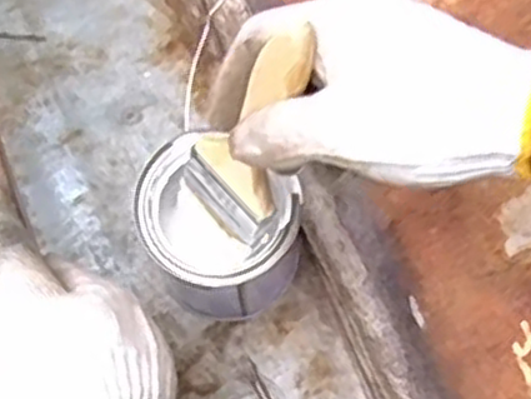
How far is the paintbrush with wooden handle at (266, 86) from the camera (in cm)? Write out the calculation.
Edges: (305, 23), (242, 244)
Real size ≈ 11.1 cm
Apparent size = √((305 - 242)² + (244 - 23)²) = 230 px
Focal length ≈ 840 px
Depth = focal length × real size / apparent size = 840 × 11.1 / 230 = 40.5 cm
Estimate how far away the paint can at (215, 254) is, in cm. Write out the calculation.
Edges: (210, 133), (210, 318)
Real size ≈ 10.9 cm
Apparent size = 318 - 133 = 185 px
Depth = focal length × real size / apparent size = 840 × 10.9 / 185 = 49.5 cm
